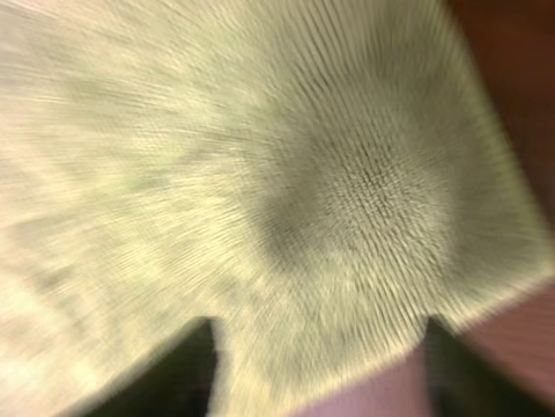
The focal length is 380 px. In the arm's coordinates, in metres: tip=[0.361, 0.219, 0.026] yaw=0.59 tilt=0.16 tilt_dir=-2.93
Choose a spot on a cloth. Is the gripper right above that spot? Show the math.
Cloth: pixel (231, 160)
Going straight down, the gripper lands at: (331, 264)
Offset right in the image ≈ -0.033 m
Offset up in the image ≈ 0.037 m
Image right, in the arm's axes = (cos(yaw), sin(yaw)) = (cos(0.59), sin(0.59)) = (0.831, 0.556)
Image up, in the arm's axes = (-sin(yaw), cos(yaw)) = (-0.556, 0.831)
Move = offset right × image right + offset up × image up = -0.033 × (0.831, 0.556) + 0.037 × (-0.556, 0.831) = (-0.048, 0.012) m
Target = tip + move = (0.361, 0.219) + (-0.048, 0.012) = (0.313, 0.231) m
Length of the move = √((-0.048)² + 0.012²) = 0.049 m
Lined up (within 0.02 m)? 0.049 ≥ 0.02, so no
